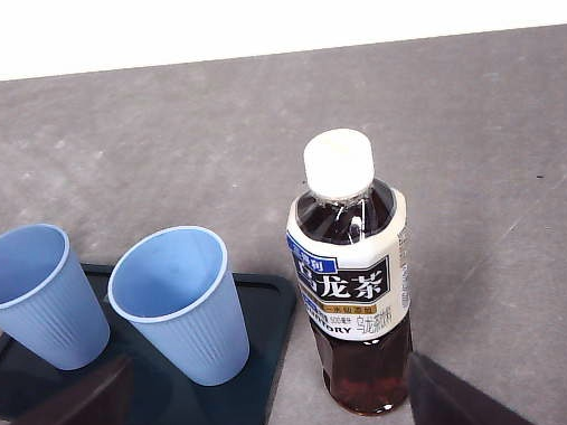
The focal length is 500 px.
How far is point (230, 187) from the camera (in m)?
0.550
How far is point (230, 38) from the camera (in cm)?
72.6
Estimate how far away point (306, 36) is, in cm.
70.2
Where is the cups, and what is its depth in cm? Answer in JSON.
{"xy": [30, 298], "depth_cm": 34.7}
